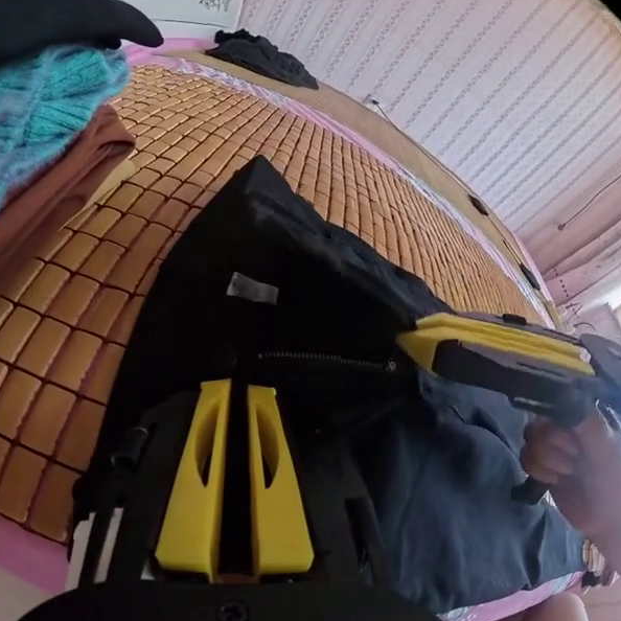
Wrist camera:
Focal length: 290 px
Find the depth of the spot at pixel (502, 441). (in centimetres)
25.4
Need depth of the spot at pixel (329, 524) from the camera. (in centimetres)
6.0
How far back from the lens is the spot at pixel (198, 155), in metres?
0.322
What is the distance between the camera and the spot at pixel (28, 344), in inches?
4.7
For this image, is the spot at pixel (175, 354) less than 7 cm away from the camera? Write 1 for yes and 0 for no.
0
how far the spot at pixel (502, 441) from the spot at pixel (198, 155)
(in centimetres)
45.9
